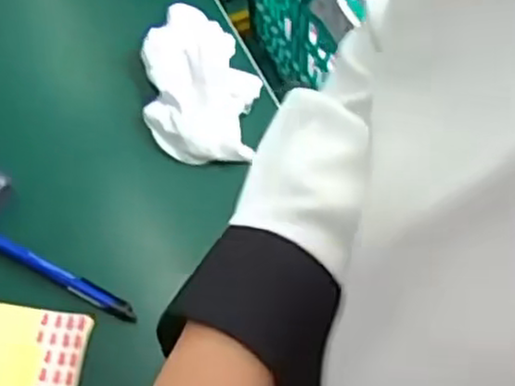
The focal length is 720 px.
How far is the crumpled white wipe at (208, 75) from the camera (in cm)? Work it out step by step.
Edges: (193, 6), (194, 166)
True size ≈ 12.2 cm
Size in pixels = √((194 - 193)² + (166 - 6)²) = 160 px
Distance from the camera = focal length × true size / size in pixels = 720 × 12.2 / 160 = 54.9 cm
